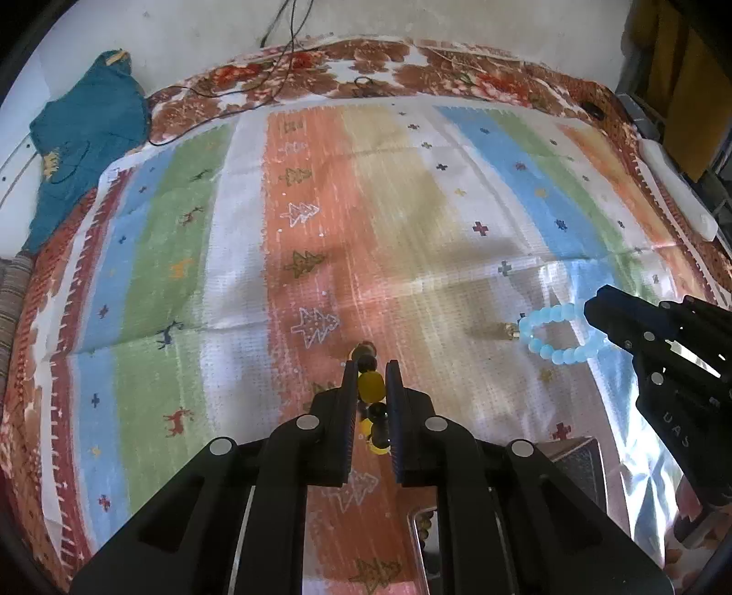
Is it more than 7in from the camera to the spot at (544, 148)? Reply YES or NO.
YES
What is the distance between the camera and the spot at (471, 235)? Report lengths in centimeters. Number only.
28.1
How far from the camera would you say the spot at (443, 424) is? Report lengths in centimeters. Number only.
7.5
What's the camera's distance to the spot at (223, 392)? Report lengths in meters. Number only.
0.200
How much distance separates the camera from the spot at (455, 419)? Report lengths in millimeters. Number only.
203
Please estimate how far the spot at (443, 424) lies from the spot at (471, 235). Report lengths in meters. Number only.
0.247
